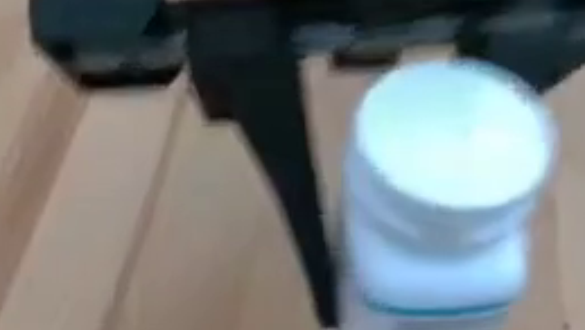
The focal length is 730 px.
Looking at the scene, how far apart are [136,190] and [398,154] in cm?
21.7

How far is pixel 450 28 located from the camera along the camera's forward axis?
8.14 inches

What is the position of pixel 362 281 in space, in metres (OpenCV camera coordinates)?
(0.014, 0.024, 0.150)

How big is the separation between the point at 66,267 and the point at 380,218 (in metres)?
0.20

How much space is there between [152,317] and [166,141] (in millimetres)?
95

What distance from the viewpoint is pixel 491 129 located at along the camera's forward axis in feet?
0.46

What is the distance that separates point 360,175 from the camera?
0.14 metres

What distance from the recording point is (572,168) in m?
0.38

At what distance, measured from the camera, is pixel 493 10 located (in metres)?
0.20

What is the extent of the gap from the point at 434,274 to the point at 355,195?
0.02 metres

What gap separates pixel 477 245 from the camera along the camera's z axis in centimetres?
14.0

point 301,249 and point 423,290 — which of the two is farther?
point 301,249

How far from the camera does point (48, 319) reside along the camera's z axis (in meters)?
0.29

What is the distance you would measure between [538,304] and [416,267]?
0.657 feet

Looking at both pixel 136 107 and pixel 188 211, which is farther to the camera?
pixel 136 107

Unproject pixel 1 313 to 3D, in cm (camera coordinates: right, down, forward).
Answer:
(-11.7, 5.9, 28.8)

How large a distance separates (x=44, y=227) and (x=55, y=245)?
1.1 cm

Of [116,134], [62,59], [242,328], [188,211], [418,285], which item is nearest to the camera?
[418,285]

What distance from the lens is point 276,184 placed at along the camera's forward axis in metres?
0.20

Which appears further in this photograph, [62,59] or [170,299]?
[170,299]

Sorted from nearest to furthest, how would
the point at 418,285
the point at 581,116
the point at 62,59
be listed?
1. the point at 418,285
2. the point at 62,59
3. the point at 581,116

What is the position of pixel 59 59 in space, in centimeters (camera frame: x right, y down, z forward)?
(-5.9, -2.6, 19.0)

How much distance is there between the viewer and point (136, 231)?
12.59 inches
